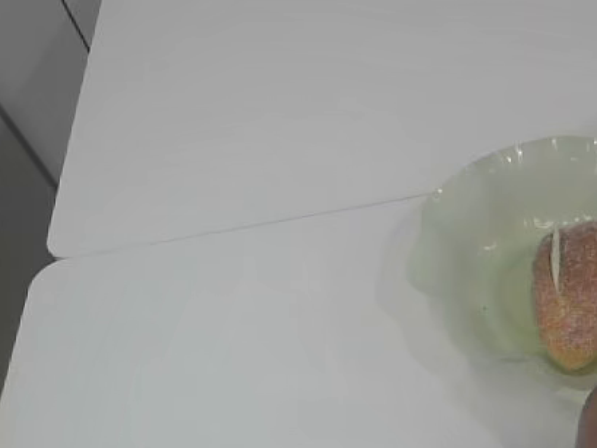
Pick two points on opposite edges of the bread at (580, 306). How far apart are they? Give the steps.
Physical span ≈ 10.0 cm
Endpoints: (580, 224), (580, 368)
Span in pixels = 368 - 224 = 144 px
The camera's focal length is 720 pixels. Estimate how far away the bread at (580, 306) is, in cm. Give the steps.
Depth = focal length × physical span / span in pixels = 720 × 10.0 / 144 = 50.0 cm
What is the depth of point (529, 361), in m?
0.50
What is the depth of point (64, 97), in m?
1.20
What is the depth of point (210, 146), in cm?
71.3
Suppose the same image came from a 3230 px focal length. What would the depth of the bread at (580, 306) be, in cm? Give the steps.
Depth = focal length × physical span / span in pixels = 3230 × 10.0 / 144 = 224.3 cm
